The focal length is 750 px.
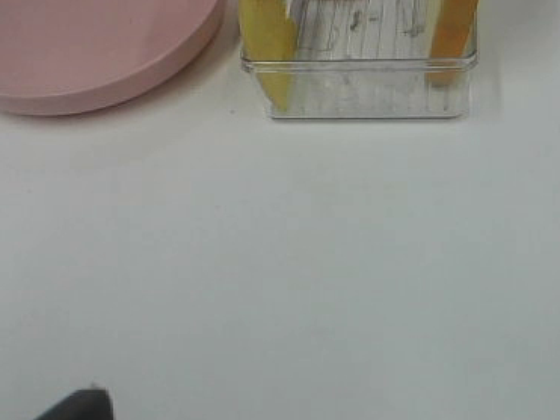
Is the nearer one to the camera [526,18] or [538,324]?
[538,324]

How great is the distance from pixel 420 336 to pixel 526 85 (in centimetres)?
18.0

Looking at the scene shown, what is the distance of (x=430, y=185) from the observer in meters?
0.411

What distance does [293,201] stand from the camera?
0.420 m

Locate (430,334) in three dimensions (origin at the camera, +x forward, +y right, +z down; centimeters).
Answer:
(35.6, 7.2, 6.0)

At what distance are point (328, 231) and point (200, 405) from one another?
11.2 centimetres

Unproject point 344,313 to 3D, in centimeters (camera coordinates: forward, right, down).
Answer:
(37.2, 3.2, 5.1)

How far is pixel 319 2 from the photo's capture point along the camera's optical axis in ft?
1.711

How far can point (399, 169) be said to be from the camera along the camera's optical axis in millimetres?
422

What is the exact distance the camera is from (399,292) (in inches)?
14.70

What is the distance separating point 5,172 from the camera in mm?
468

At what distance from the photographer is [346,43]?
49.3cm

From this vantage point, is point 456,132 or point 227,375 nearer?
point 227,375

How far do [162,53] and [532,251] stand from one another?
0.267 meters

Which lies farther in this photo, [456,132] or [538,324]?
[456,132]

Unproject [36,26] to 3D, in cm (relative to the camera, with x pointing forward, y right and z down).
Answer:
(53.6, -16.1, -12.2)

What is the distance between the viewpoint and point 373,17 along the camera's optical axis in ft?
1.652

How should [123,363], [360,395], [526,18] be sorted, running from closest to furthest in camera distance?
[360,395] → [123,363] → [526,18]

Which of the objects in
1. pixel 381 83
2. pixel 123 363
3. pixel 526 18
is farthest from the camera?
pixel 526 18

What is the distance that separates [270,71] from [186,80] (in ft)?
0.289

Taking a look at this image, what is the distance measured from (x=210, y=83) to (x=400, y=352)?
0.224 meters

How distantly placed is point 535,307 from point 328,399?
0.110 metres

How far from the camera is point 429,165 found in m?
0.420
